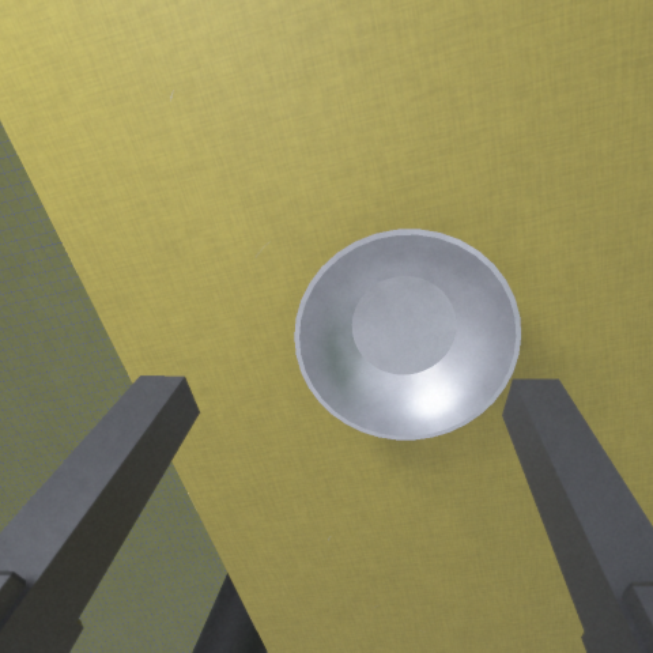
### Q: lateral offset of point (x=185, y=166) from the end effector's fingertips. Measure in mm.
Something like 114 millimeters left.

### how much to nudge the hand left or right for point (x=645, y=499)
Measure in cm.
Maybe 23.3 centimeters right.

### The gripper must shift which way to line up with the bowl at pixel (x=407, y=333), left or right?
right

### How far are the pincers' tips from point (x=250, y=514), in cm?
26.8 centimeters, roughly.

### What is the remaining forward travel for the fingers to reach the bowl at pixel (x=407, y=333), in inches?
Around 4.8 inches forward.

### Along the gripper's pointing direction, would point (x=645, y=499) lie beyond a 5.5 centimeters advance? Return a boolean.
true

